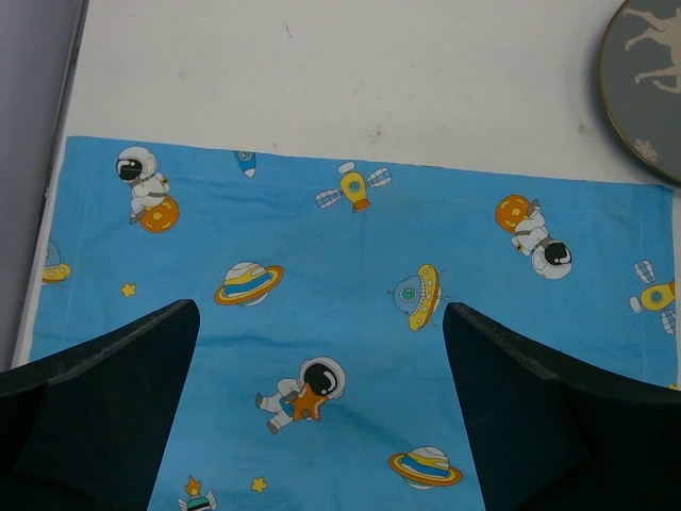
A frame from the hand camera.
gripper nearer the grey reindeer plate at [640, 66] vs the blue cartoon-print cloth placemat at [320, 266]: The blue cartoon-print cloth placemat.
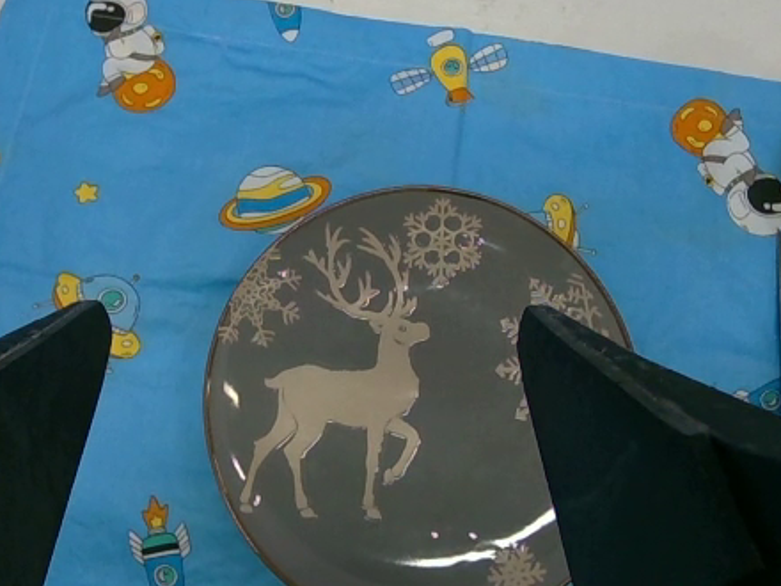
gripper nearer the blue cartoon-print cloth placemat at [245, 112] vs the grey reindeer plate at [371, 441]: The grey reindeer plate.
